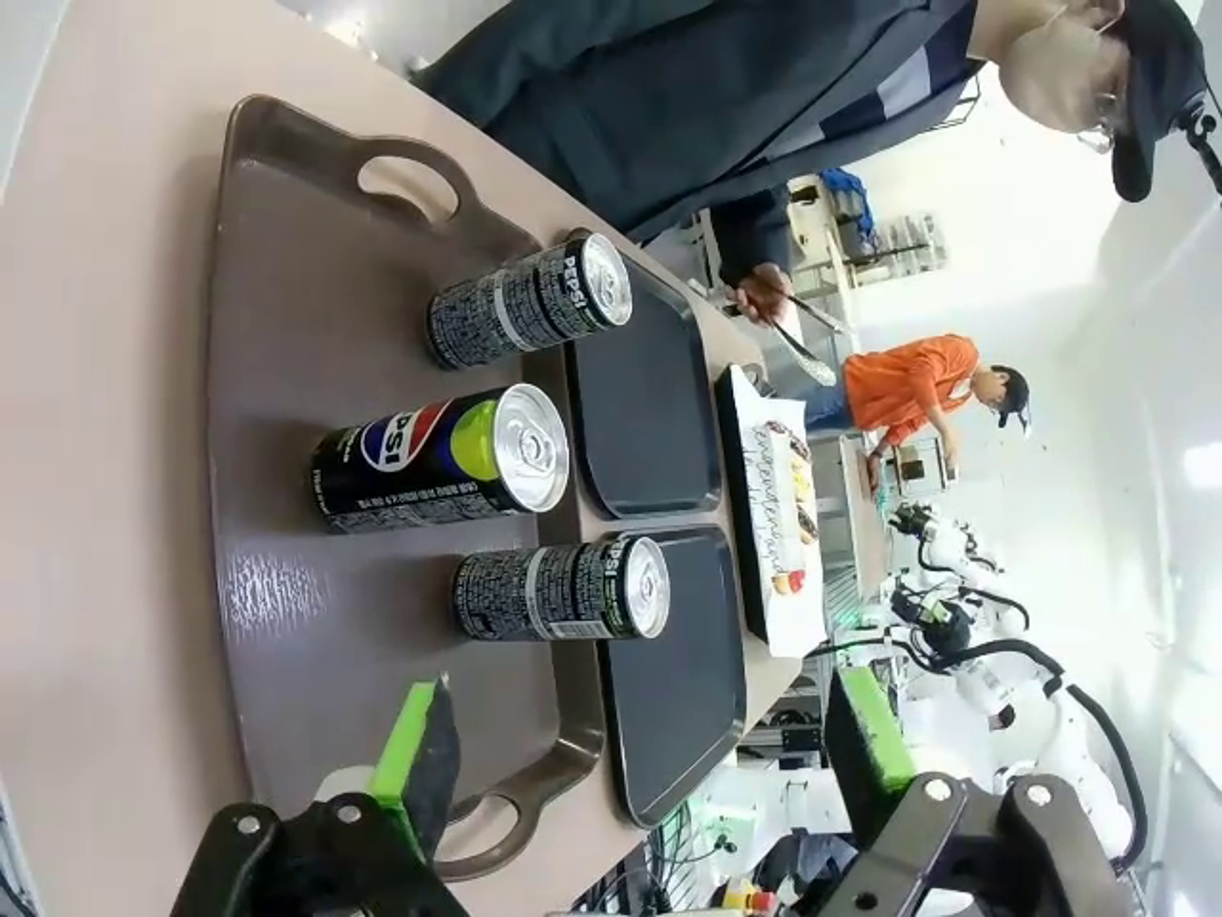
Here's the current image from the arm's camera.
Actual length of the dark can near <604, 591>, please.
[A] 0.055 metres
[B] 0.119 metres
B
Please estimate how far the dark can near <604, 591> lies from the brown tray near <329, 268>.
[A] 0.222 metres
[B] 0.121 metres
A
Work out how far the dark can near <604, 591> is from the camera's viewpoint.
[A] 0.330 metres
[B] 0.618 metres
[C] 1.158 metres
A
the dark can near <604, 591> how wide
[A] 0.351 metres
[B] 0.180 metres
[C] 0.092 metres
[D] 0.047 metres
D
